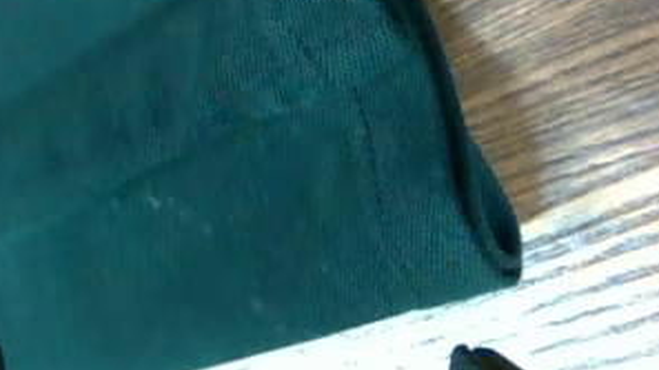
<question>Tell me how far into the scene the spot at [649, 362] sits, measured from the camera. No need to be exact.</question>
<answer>139 mm.</answer>
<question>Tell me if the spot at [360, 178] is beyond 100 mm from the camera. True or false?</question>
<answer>True.</answer>
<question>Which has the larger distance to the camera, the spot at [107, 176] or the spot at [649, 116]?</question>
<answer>The spot at [107, 176].</answer>
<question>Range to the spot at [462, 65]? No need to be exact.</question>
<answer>131 mm.</answer>
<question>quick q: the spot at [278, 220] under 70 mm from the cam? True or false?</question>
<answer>False.</answer>
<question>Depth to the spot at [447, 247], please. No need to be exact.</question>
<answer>137 mm.</answer>
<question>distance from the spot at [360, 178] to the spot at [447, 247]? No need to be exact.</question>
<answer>20 mm.</answer>
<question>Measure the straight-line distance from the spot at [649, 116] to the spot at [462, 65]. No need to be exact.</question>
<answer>30 mm.</answer>
